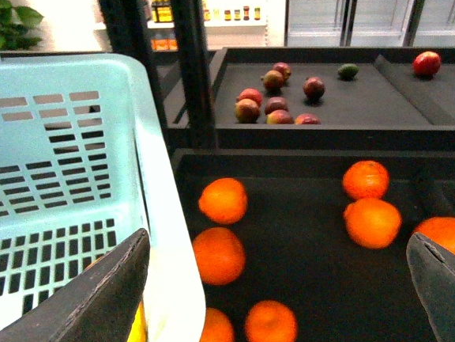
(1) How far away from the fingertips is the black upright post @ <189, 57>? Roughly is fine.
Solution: approximately 35 cm
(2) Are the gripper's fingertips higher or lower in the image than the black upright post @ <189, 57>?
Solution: lower
